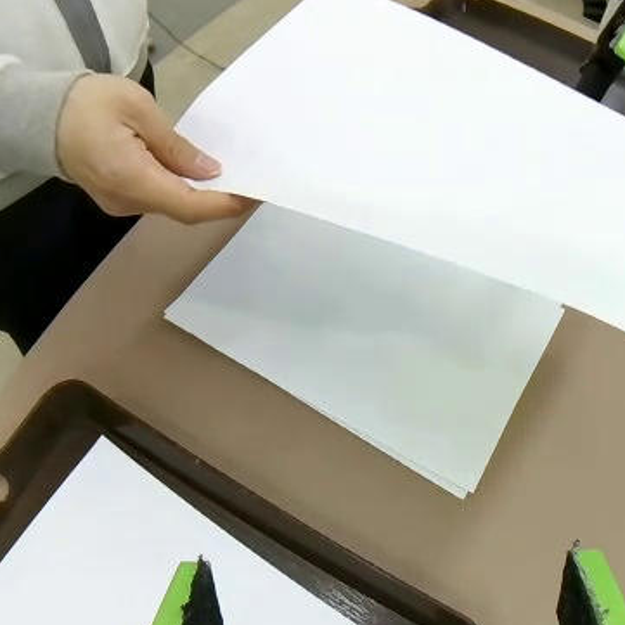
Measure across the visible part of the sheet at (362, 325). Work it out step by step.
Physical size ≈ 29.3 cm
Edges: (219, 254), (515, 402)
Apparent size = sqrt((515 - 219)^2 + (402 - 254)^2) = 331 px
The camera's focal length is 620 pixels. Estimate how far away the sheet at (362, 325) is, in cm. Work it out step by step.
Depth = focal length * physical size / apparent size = 620 * 29.3 / 331 = 54.9 cm
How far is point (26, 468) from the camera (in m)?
0.443
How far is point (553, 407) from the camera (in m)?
0.522
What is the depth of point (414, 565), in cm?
45.5
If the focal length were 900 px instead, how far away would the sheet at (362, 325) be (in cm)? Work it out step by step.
Depth = focal length * physical size / apparent size = 900 * 29.3 / 331 = 79.7 cm
